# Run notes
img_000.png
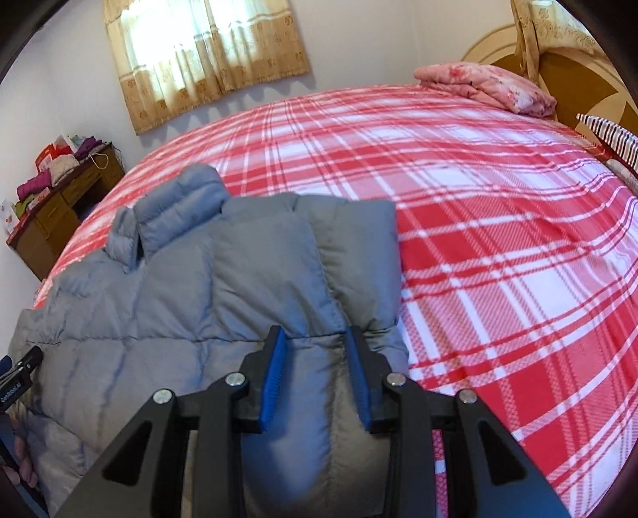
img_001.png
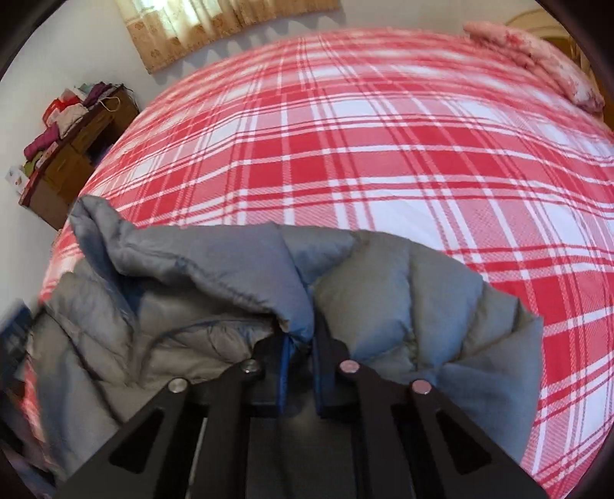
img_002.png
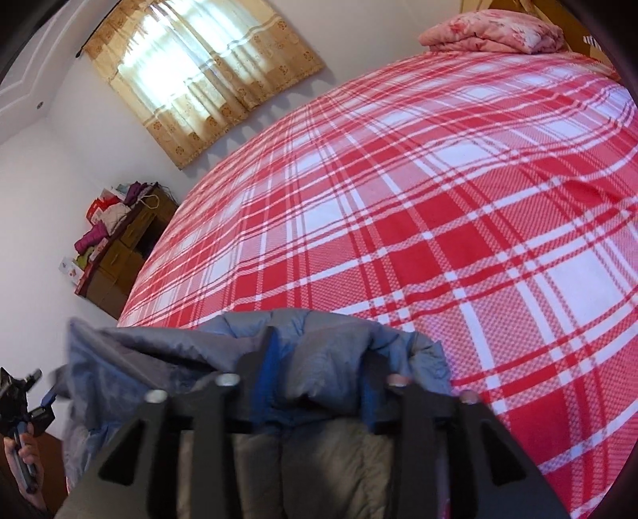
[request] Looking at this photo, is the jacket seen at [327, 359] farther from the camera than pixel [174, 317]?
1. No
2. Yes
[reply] 1
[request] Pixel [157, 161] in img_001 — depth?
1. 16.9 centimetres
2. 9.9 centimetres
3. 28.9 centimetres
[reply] 3
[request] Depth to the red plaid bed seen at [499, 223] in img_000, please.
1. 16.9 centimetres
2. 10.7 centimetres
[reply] 1
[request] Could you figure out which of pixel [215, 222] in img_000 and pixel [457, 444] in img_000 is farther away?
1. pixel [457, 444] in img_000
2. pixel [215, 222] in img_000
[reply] 2
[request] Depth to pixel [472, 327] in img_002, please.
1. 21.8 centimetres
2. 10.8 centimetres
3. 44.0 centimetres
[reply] 2
